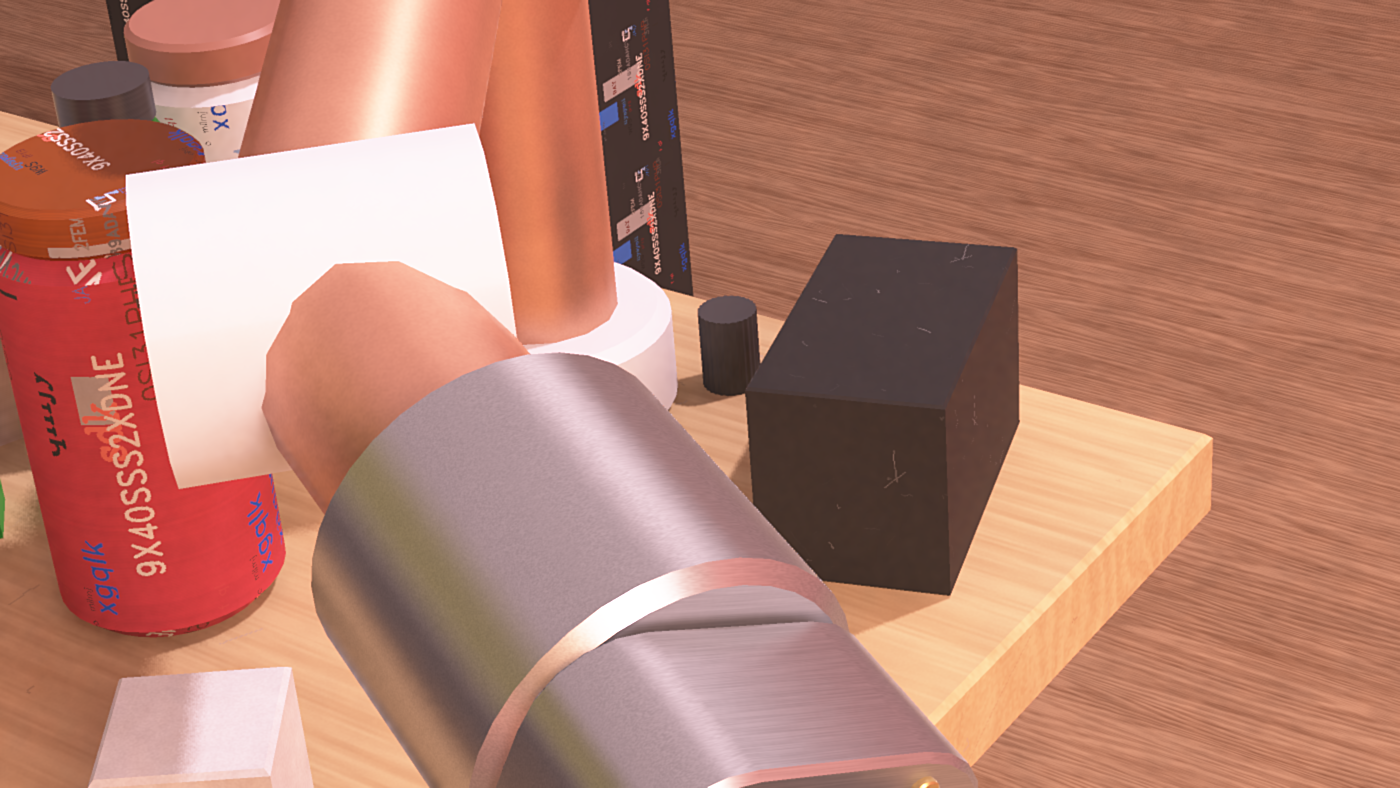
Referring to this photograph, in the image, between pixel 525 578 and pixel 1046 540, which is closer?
pixel 525 578

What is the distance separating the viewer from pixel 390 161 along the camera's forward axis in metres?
0.490

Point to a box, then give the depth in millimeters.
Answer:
[888,409], 711 millimeters

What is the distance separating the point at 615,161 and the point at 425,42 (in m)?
1.853

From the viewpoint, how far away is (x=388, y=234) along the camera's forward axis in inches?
18.91

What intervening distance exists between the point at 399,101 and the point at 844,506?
0.252 m

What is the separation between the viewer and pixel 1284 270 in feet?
8.651

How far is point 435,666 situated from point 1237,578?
6.032 feet

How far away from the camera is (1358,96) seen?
298.5cm

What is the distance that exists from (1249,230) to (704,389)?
196.2 cm

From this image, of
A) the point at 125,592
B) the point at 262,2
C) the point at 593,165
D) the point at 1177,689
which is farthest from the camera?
the point at 1177,689

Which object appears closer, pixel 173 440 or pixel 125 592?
pixel 173 440

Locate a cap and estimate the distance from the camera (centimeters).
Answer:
(728, 344), 83.3 centimeters

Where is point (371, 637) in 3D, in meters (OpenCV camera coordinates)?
(-0.053, 0.039, 0.424)

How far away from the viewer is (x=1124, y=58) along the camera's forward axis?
123.07 inches

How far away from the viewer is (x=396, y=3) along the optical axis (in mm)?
537

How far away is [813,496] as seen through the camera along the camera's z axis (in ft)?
2.404

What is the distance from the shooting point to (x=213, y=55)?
834mm

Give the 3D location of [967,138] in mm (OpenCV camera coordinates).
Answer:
(302, -288, 2963)
